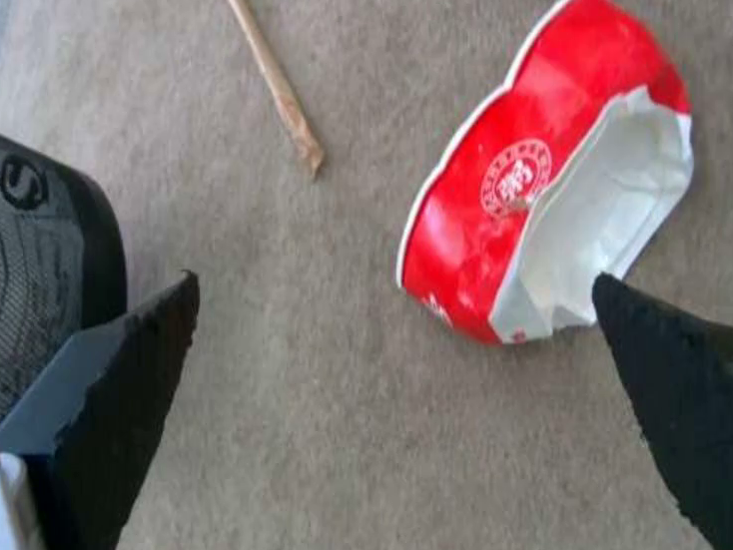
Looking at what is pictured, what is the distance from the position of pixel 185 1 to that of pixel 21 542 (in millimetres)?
550

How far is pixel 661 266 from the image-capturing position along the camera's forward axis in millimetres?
248

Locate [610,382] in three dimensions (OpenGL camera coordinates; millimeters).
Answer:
(126, -42, -252)

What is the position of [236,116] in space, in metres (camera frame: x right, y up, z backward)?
(-0.120, 0.109, -0.446)

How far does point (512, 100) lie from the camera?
0.282m

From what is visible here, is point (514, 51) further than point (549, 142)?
Yes

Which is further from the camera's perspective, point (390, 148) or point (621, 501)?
point (390, 148)

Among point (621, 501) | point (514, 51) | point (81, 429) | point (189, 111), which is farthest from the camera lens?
point (189, 111)

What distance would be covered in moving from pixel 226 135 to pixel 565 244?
0.321 metres

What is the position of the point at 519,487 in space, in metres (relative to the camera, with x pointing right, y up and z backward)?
(0.084, -0.088, -0.265)

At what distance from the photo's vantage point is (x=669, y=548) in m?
0.227

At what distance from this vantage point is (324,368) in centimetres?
34.4

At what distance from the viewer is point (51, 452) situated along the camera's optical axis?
0.068 meters

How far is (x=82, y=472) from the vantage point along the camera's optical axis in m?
0.074

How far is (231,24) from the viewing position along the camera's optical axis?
1.564 ft

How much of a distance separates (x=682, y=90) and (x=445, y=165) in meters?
0.121

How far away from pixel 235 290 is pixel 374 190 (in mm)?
138

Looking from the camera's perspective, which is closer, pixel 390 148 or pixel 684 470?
pixel 684 470

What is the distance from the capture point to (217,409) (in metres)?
0.389

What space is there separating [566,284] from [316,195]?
0.199 meters

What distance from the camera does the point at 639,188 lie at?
0.781 ft

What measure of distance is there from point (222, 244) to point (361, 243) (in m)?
0.143

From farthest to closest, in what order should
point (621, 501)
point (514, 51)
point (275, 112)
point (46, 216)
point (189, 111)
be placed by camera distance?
1. point (189, 111)
2. point (275, 112)
3. point (46, 216)
4. point (514, 51)
5. point (621, 501)
